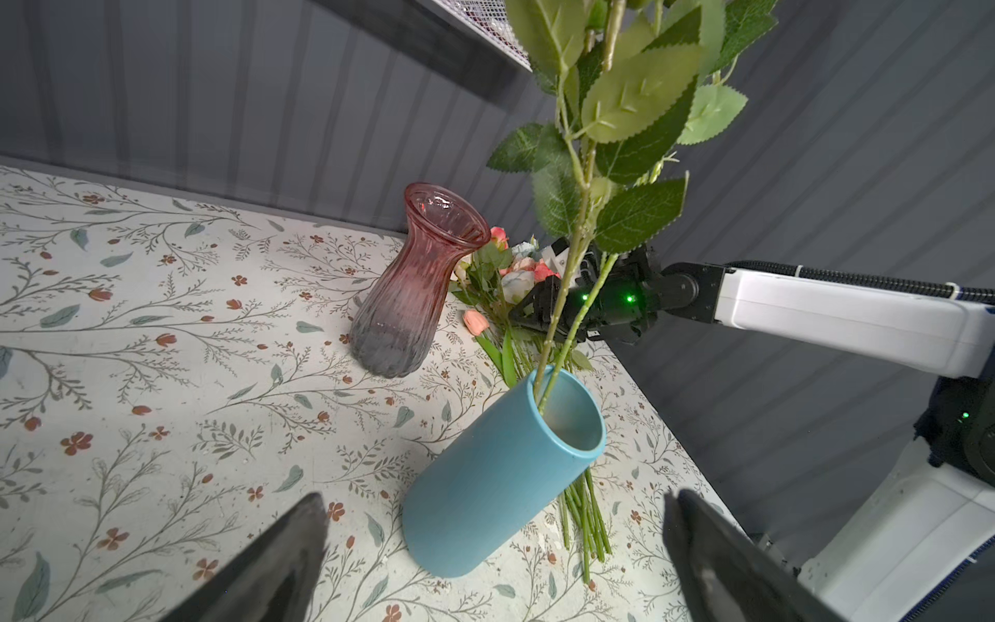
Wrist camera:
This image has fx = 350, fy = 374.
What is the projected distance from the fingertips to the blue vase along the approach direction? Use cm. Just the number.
11.2

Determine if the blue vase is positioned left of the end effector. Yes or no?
No

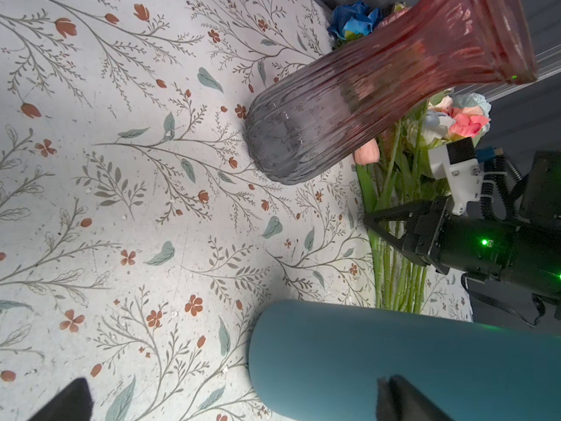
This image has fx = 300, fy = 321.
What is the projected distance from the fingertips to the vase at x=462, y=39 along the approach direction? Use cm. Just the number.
14.3

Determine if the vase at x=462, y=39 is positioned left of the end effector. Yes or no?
No

